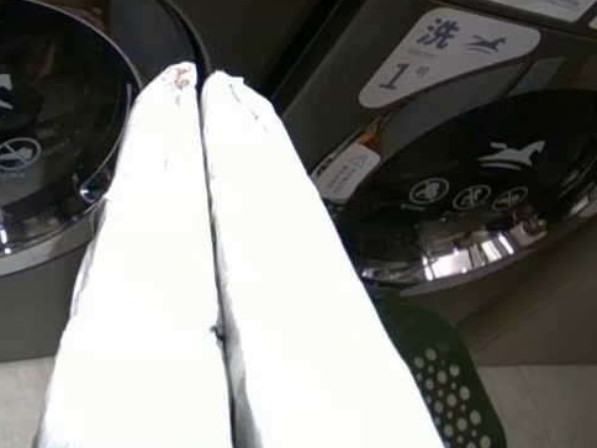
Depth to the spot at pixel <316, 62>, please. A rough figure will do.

88 centimetres.

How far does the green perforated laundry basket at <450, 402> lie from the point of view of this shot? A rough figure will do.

135 centimetres.

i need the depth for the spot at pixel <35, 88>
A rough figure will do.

76 centimetres.

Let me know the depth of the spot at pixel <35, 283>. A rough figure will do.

105 centimetres.

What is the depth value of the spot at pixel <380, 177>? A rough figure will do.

105 centimetres.

